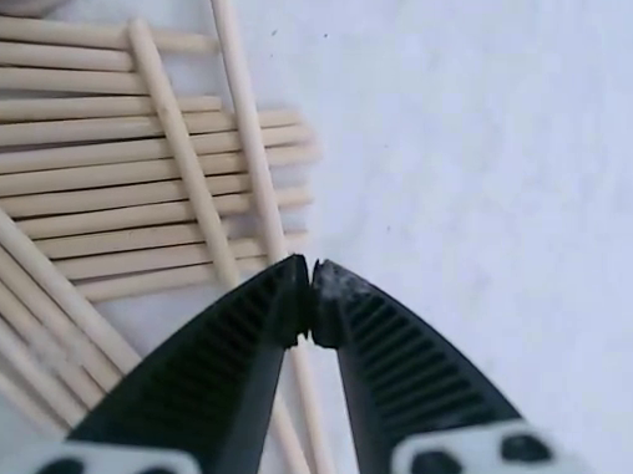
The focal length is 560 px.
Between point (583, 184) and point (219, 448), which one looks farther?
point (583, 184)

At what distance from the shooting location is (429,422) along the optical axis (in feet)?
0.28

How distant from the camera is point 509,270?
0.17 m

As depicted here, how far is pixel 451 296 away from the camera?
0.543 feet

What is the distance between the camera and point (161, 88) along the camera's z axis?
5.88 inches

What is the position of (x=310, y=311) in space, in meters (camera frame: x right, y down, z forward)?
(-0.001, 0.017, 0.127)

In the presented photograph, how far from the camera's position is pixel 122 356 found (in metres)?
0.16

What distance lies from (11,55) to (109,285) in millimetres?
64

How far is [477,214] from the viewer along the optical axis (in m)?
0.16

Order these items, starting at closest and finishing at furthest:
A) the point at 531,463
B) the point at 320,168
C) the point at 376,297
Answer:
the point at 531,463, the point at 376,297, the point at 320,168

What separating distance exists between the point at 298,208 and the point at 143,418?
0.08 metres

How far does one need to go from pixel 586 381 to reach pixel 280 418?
0.302 feet

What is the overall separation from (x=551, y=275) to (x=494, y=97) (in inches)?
2.21

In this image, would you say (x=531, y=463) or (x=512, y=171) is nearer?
(x=531, y=463)

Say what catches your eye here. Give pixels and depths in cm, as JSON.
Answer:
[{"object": "chopsticks", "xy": [132, 182], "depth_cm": 15.4}]

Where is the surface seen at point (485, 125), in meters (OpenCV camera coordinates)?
(0.050, -0.033, 0.163)

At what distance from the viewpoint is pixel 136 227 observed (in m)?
0.16

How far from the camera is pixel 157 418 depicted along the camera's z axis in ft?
0.29
